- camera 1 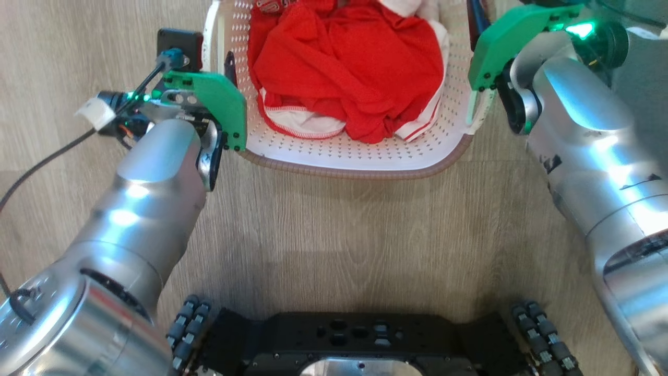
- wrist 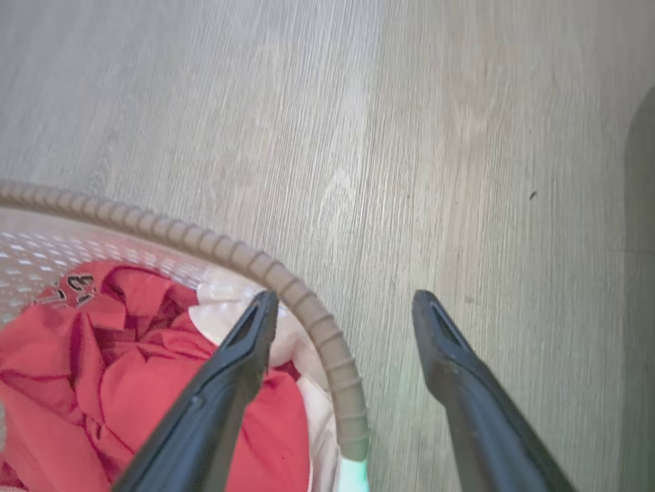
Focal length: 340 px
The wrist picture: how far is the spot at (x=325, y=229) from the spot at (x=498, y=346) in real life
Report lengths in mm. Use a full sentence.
A straight line from the spot at (x=498, y=346) to the spot at (x=325, y=229) would be 148 mm long.
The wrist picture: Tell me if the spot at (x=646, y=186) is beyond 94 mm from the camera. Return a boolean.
true
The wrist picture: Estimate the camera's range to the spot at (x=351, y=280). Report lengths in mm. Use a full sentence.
The spot at (x=351, y=280) appears at a camera distance of 251 mm.
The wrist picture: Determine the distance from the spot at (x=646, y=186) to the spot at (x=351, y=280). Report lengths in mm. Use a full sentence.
Measured point to point, the spot at (x=646, y=186) and the spot at (x=351, y=280) are 217 mm apart.
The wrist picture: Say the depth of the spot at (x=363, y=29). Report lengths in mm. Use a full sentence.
From where the picture was taken, the spot at (x=363, y=29) is about 295 mm away.
